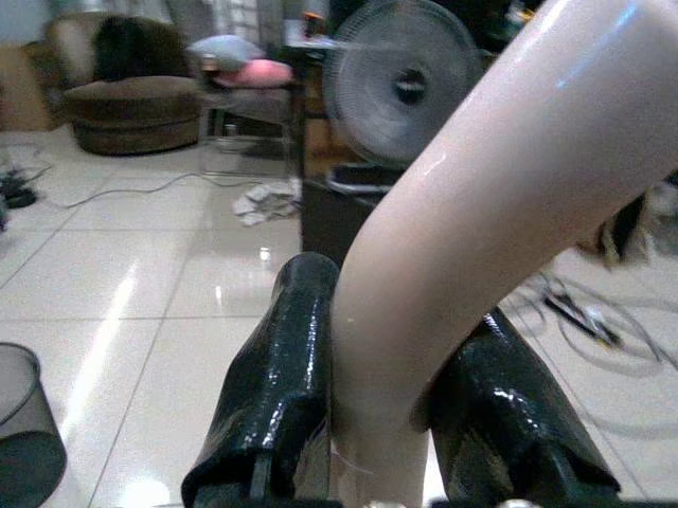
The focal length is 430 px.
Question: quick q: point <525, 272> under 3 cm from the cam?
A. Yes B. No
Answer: B.

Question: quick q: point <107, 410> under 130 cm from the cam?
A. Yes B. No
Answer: A.

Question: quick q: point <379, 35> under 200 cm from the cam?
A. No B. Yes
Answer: B.

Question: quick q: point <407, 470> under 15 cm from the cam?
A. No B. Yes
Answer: B.

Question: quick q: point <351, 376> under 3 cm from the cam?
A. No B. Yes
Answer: A.

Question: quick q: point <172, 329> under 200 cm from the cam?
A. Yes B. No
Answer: A.

